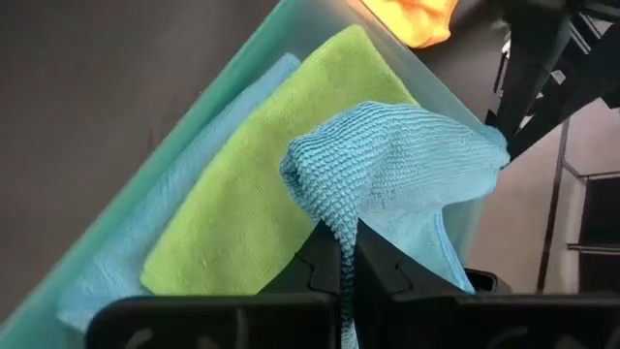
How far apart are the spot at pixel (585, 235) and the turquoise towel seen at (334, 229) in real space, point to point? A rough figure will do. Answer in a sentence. The real-world distance between the spot at pixel (585, 235) and the turquoise towel seen at (334, 229) is approximately 264 cm.
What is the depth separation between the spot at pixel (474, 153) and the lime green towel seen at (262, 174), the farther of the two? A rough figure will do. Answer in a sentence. Depth-wise, the lime green towel seen at (262, 174) exceeds the spot at pixel (474, 153) by 4 cm.
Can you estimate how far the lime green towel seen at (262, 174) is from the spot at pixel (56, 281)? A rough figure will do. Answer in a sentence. Going straight from the spot at pixel (56, 281) to the lime green towel seen at (262, 174) covers 12 cm.
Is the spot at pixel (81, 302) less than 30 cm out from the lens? yes
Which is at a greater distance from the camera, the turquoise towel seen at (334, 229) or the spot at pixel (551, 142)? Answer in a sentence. Out of the turquoise towel seen at (334, 229) and the spot at pixel (551, 142), the one further from the camera is the spot at pixel (551, 142).
